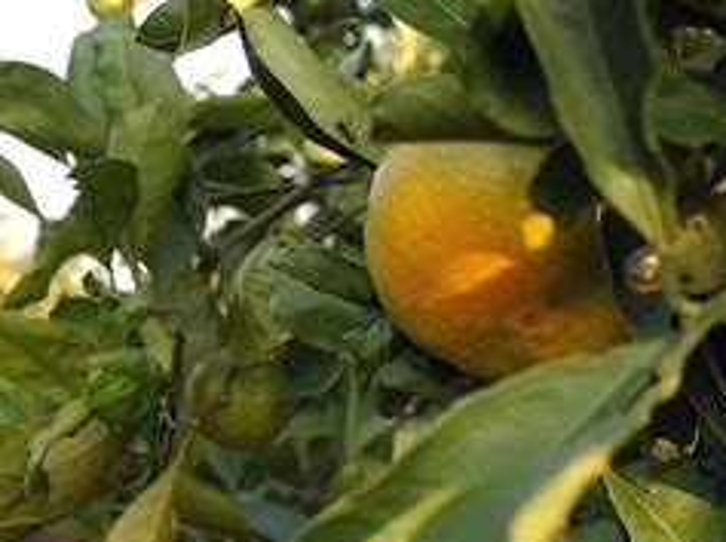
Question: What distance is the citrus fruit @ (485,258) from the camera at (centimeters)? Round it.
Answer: 54 centimeters.

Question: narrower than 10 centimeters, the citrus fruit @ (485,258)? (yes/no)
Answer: yes

